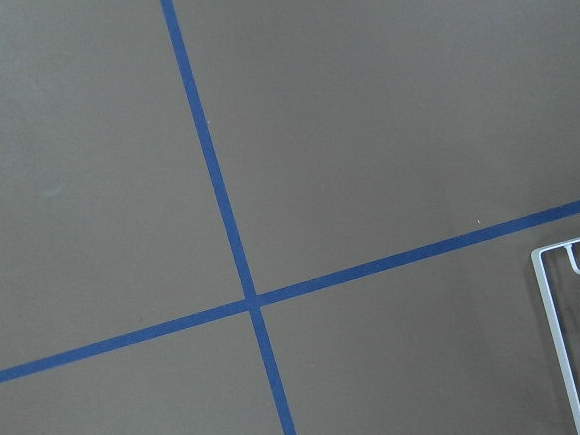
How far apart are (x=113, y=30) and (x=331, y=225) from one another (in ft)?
0.852

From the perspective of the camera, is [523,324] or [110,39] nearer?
[523,324]

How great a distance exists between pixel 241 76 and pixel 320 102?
73 mm

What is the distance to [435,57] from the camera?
0.398m

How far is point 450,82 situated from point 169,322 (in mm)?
317

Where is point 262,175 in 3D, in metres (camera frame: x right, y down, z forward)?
(-0.024, -0.036, 0.402)

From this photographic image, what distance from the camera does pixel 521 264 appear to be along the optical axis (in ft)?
1.260

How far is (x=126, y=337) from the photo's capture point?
1.322 feet

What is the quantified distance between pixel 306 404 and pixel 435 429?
0.359 ft

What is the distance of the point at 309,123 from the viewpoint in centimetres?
40.2

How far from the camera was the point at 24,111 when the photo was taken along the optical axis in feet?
1.375

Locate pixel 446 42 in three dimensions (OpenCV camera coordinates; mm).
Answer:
(133, -149, 398)

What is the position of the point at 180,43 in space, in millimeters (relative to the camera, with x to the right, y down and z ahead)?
(-97, -154, 414)

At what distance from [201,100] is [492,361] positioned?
13.10 inches

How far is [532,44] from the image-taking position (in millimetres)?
393

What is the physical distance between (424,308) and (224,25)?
299 mm

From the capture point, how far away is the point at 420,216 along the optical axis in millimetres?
392

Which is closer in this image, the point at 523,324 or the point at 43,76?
the point at 523,324

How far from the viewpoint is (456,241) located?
1.275ft

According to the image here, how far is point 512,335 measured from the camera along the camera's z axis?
1.252 ft
